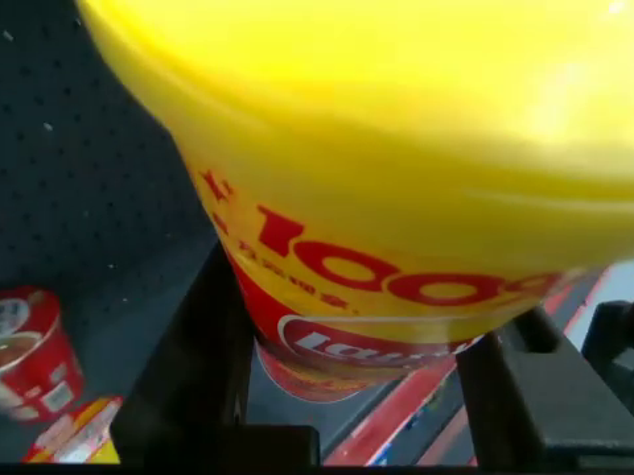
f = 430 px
How far off is point (90, 277) from point (122, 331), in centimeters? Number only. 6.7
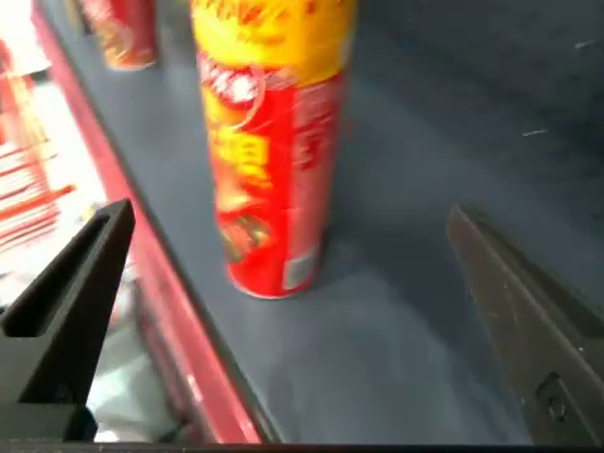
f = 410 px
How far off is point (350, 171) from point (402, 194), in centimeters? Number only. 5.0
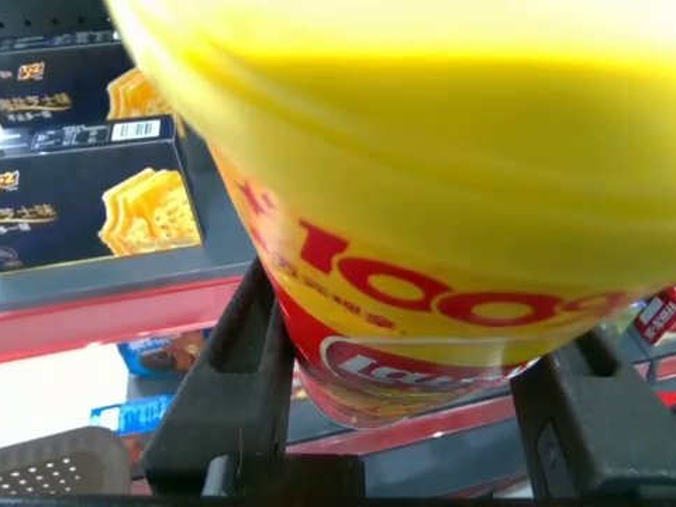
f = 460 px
How far off is point (88, 311) from point (587, 455), in centimeters? Number only. 36.1
